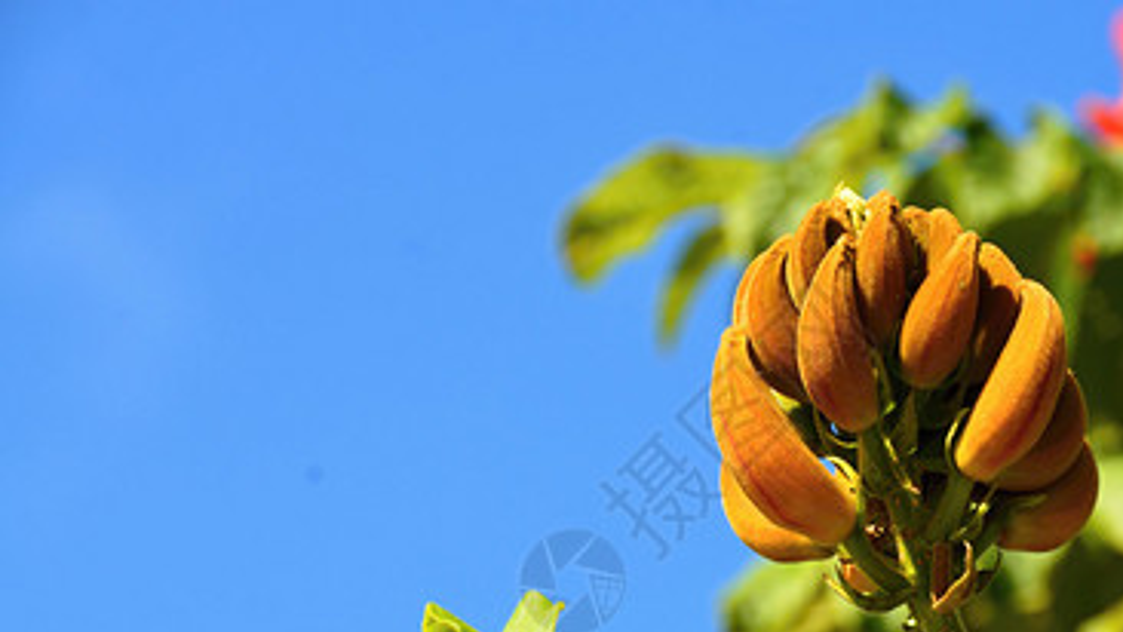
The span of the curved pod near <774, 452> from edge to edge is 1.7 cm.
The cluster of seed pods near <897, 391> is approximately 8.8 cm in width.
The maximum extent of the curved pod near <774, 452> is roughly 5.1 cm.
